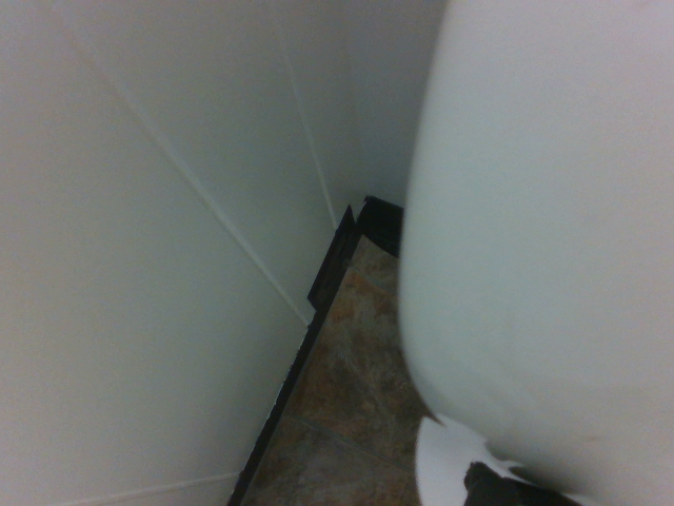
Does point (222, 294) fall at a range of less than 200 mm from the camera? (yes/no)
Answer: No
How far do you reckon point (14, 79) is from point (410, 99)? Use mm. Leave out the unit.
Answer: 406
What's the distance from my viewpoint to point (116, 326)? Use mm. Leave out the unit.
Answer: 344
Give me the depth of point (410, 99). Use mm. Leave out the unit.
Answer: 580
the depth at point (260, 95)? Use mm. Leave out the unit.
Answer: 409
